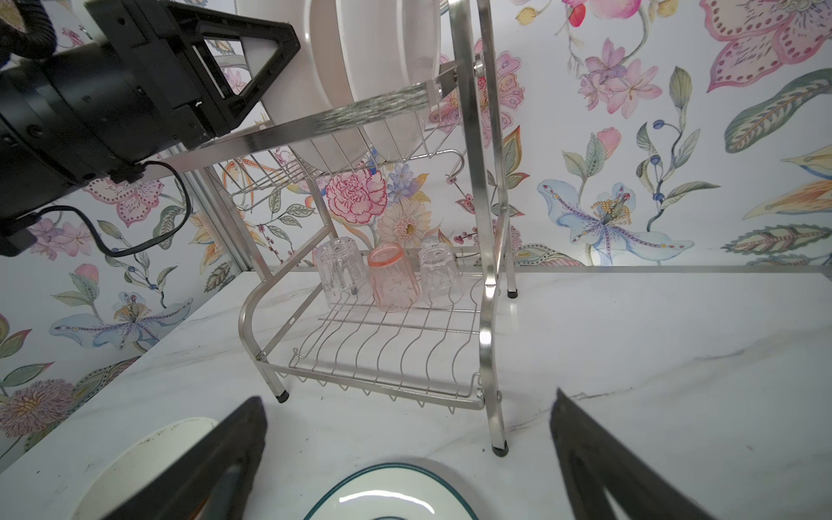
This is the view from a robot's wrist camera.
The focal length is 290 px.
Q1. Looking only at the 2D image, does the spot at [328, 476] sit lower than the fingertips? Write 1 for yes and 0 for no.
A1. 1.

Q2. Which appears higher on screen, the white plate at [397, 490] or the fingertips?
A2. The fingertips.

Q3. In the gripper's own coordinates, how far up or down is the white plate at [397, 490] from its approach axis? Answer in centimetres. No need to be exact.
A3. 24 centimetres down.

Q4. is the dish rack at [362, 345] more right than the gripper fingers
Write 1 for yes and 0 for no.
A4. 0

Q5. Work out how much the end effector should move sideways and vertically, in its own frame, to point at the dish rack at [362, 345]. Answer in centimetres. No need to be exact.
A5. 7 centimetres left, then 26 centimetres down.

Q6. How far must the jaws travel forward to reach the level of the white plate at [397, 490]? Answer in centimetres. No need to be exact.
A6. 9 centimetres.

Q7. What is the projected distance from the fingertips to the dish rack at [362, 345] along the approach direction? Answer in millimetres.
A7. 294 millimetres.

